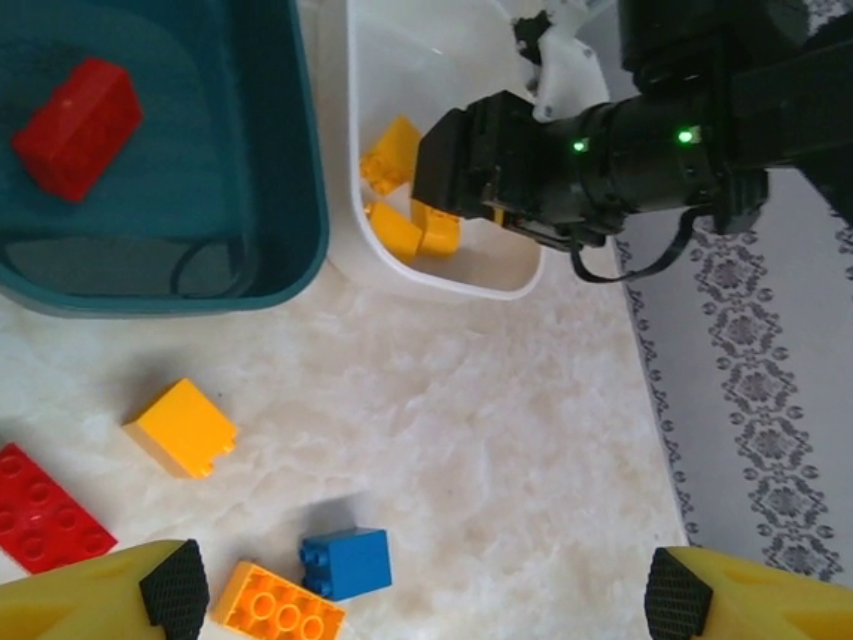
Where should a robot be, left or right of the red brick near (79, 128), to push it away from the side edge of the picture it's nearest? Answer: left
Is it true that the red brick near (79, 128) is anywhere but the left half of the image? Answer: no
